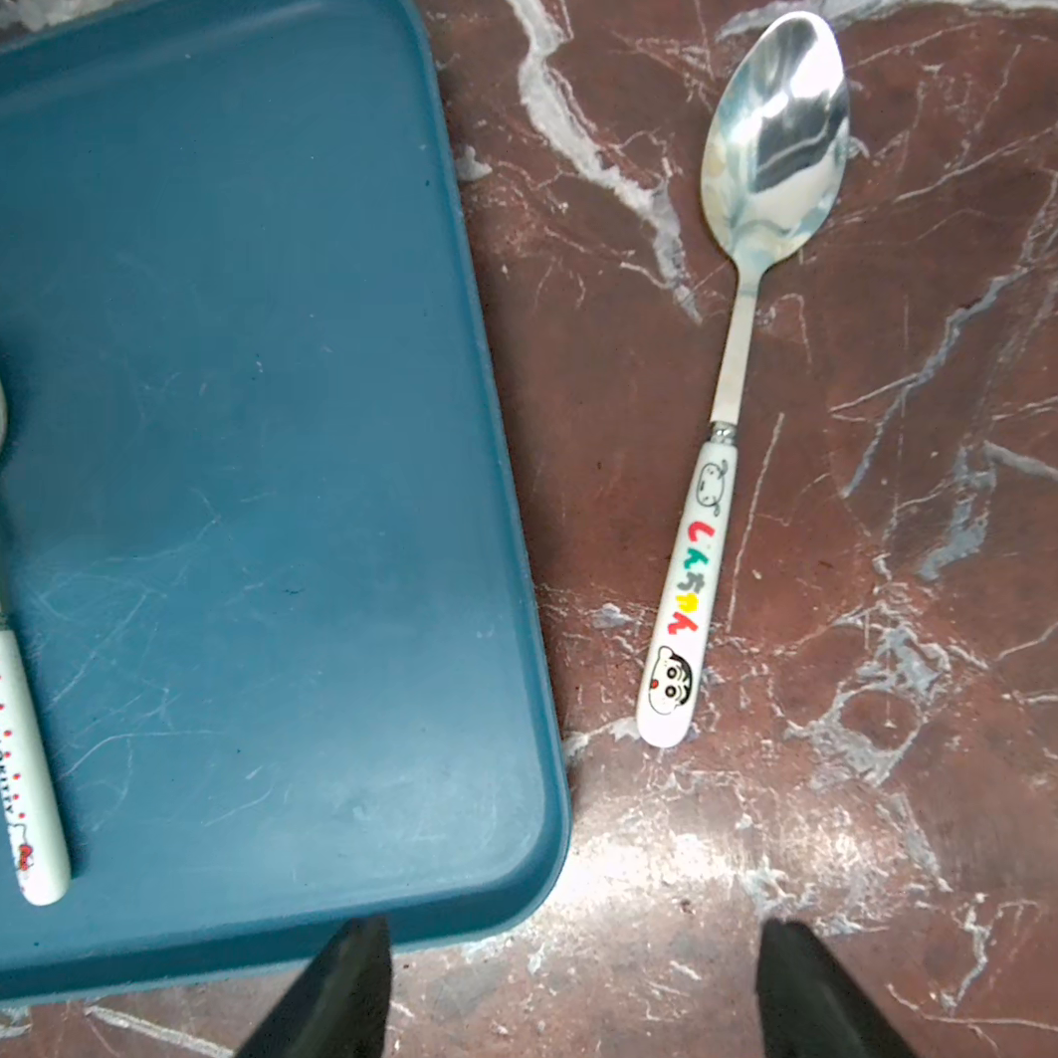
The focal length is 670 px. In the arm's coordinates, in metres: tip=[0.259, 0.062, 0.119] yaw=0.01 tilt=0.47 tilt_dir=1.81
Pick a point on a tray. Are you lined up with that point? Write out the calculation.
Tray: at (168, 191)
Spot straight below the gripper: (613, 750)
Gap right in the picture: about -0.137 m
Gap up in the picture: about 0.158 m
Picture right, in the arm's axes = (cos(yaw), sin(yaw)) = (cos(0.01), sin(0.01)) = (1.000, 0.010)
Picture up, in the arm's axes = (-sin(yaw), cos(yaw)) = (-0.010, 1.000)
Move = gap right * picture right + gap up * picture up = -0.137 * (1.000, 0.010) + 0.158 * (-0.010, 1.000) = (-0.139, 0.157) m
Goal = tip + move = (0.259, 0.062) + (-0.139, 0.157) = (0.120, 0.219) m
Distance to move = sqrt((-0.139)^2 + 0.157^2) = 0.210 m
Lined up (within 0.02 m)? 0.210 >= 0.02, so no
